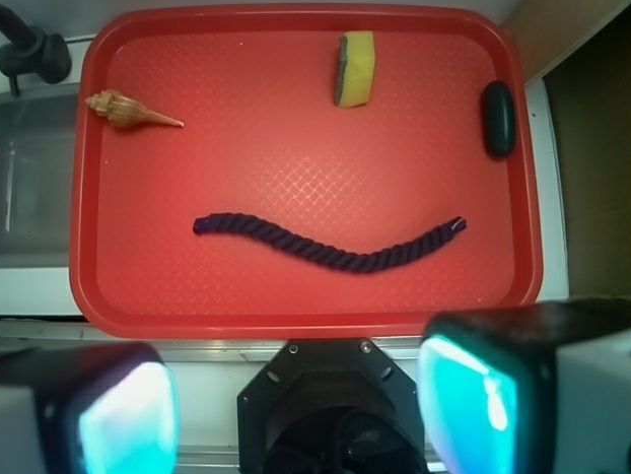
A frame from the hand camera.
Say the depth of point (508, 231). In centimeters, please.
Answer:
30 centimeters.
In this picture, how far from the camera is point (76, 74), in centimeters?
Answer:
31 centimeters.
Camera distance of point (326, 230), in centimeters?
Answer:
29 centimeters.
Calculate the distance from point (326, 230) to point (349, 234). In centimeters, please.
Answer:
2 centimeters.
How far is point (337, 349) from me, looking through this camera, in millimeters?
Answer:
268 millimeters.
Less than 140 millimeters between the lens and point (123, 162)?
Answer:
No.
